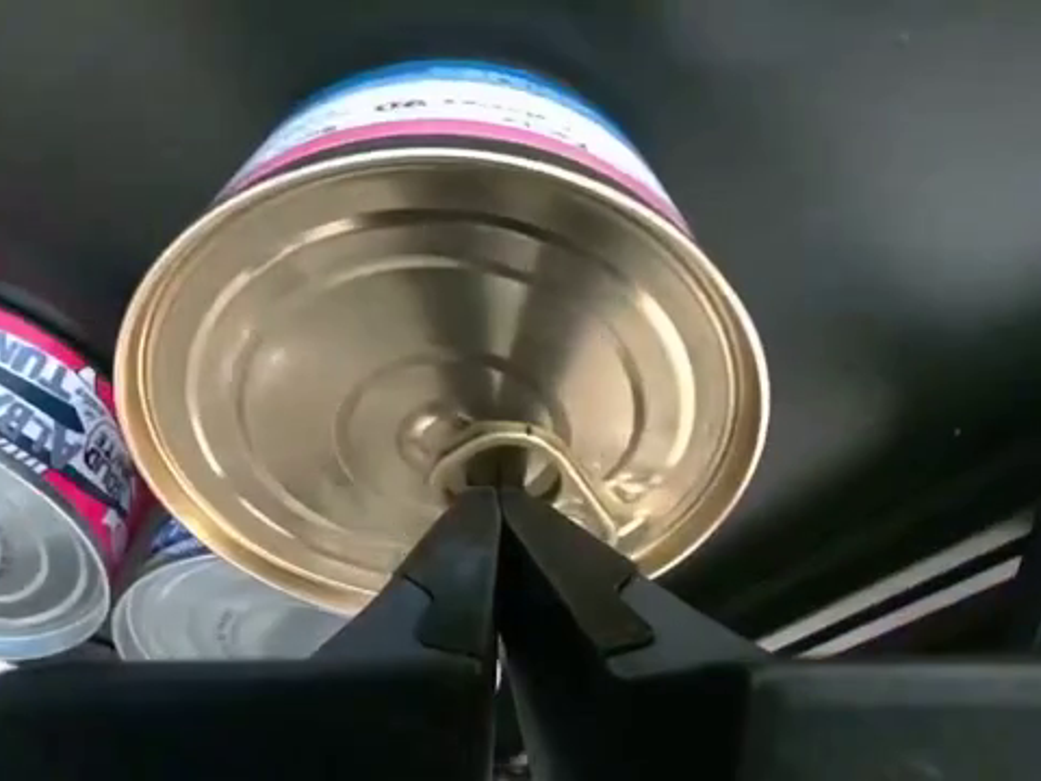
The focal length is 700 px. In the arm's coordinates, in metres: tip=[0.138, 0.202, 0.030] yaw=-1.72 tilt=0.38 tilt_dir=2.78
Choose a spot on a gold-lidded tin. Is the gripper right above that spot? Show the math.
Gold-lidded tin: at (434, 443)
Going straight down, the gripper lands at: (509, 358)
Offset right in the picture ≈ -0.012 m
Offset up in the picture ≈ 0.008 m (as if seen from straight overhead; perspective puts the point's pixel below the landing spot)
Picture right, in the arm's axes = (cos(yaw), sin(yaw)) = (cos(-1.72), sin(-1.72)) = (-0.149, -0.989)
Picture up, in the arm's axes = (-sin(yaw), cos(yaw)) = (0.989, -0.149)
Move = offset right × picture right + offset up × picture up = -0.012 × (-0.149, -0.989) + 0.008 × (0.989, -0.149) = (0.010, 0.011) m
Target = tip + move = (0.138, 0.202) + (0.010, 0.011) = (0.148, 0.213) m
Distance to move = √(0.010² + 0.011²) = 0.015 m
Lined up (within 0.02 m)? 0.015 < 0.02, so yes
